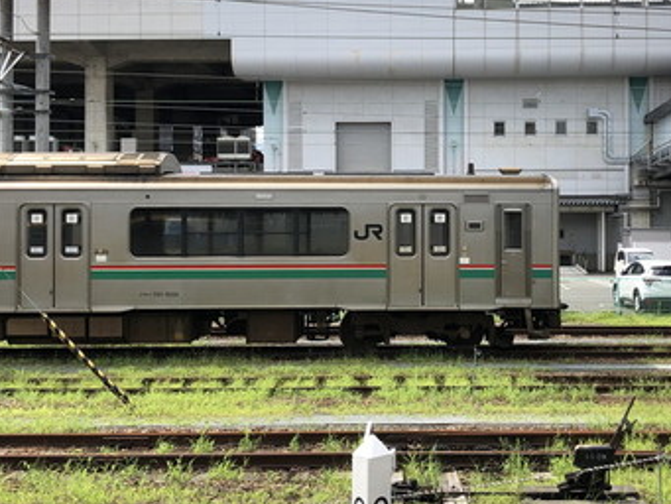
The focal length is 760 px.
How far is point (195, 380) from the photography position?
470 inches

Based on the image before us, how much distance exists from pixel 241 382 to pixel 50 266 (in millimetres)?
4507

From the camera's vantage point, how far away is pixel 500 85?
4483cm

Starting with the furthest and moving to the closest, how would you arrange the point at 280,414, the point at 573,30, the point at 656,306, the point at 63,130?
the point at 63,130 > the point at 573,30 > the point at 656,306 > the point at 280,414

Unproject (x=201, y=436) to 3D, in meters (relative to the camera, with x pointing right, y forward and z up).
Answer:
(-1.41, 8.43, -1.97)

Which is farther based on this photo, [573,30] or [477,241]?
[573,30]

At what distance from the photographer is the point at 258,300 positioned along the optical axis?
13.6m

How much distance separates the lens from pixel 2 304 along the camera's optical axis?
1387 cm

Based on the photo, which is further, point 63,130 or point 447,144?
point 63,130

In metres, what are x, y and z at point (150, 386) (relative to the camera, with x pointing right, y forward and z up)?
(-2.66, 11.51, -1.95)

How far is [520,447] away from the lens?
7.93 m

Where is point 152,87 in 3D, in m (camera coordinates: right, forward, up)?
(-12.86, 55.49, 11.70)

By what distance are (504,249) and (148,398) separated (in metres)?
6.35

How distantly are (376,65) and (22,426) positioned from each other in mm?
37405

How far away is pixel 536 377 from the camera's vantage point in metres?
11.8

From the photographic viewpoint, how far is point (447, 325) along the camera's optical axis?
45.0 ft

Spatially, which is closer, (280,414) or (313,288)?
(280,414)

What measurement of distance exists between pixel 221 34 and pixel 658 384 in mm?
38758

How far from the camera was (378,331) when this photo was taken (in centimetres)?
1384

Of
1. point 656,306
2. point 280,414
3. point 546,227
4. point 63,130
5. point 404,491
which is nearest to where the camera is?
point 404,491

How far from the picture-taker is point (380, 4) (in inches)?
1700

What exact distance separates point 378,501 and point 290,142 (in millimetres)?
43271

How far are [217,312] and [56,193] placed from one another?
344 centimetres
